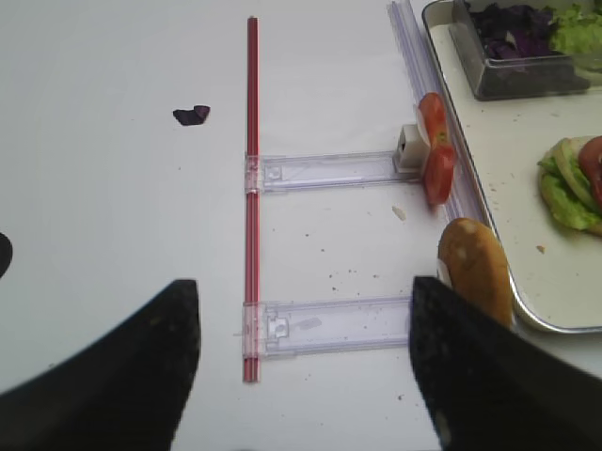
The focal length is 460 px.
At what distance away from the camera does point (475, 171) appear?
35.7 centimetres

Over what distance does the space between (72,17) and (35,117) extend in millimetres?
137

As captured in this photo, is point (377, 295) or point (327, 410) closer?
point (327, 410)

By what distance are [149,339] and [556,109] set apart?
42.5 centimetres

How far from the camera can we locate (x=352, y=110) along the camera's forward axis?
0.417 metres

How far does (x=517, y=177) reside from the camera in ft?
1.222

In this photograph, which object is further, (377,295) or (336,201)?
(336,201)

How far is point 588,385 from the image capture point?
2.72 inches

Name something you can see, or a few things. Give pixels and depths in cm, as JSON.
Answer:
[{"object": "purple scrap", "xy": [193, 115], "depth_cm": 41.2}]

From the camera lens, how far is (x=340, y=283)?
0.331 m

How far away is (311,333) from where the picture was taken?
1.026 feet

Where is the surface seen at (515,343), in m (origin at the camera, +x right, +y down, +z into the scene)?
(0.039, 0.025, 0.084)

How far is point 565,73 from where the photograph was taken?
39.3 centimetres

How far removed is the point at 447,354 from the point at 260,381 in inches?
8.87

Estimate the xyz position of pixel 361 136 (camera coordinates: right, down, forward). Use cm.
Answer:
(5.2, -5.9, 40.1)

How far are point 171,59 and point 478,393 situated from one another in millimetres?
436

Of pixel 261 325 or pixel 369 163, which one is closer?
pixel 261 325

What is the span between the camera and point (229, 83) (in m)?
0.434
